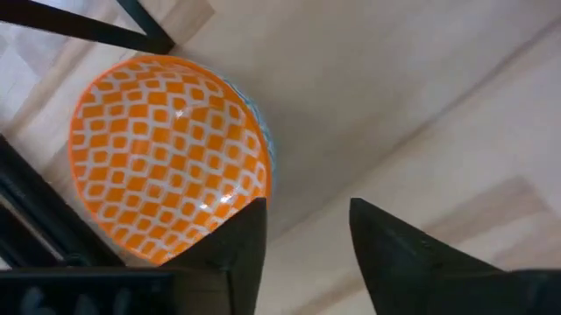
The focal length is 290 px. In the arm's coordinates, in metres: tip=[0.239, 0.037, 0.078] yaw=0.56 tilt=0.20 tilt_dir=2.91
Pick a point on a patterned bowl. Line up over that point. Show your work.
Patterned bowl: pixel (172, 151)
Where the gripper would land: (316, 160)
Error right in the image ≈ -0.098 m
Error up in the image ≈ 0.008 m
Image right, in the arm's axes = (cos(yaw), sin(yaw)) = (cos(0.56), sin(0.56)) = (0.847, 0.531)
Image up, in the arm's axes = (-sin(yaw), cos(yaw)) = (-0.531, 0.847)
Move = error right × image right + error up × image up = -0.098 × (0.847, 0.531) + 0.008 × (-0.531, 0.847) = (-0.087, -0.045) m
New position = tip + move = (0.239, 0.037) + (-0.087, -0.045) = (0.152, -0.008) m
Distance to move = √((-0.087)² + (-0.045)²) = 0.098 m
Lined up already (within 0.02 m)? 0.098 ≥ 0.02, so no
